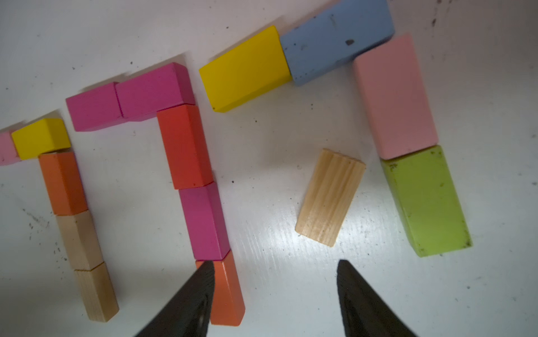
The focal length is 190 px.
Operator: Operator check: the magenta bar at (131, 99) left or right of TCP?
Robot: left
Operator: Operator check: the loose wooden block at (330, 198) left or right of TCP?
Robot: right
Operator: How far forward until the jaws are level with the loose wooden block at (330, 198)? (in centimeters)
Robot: roughly 4.6 centimeters
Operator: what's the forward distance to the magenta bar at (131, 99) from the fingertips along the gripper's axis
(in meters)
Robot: roughly 0.098 meters
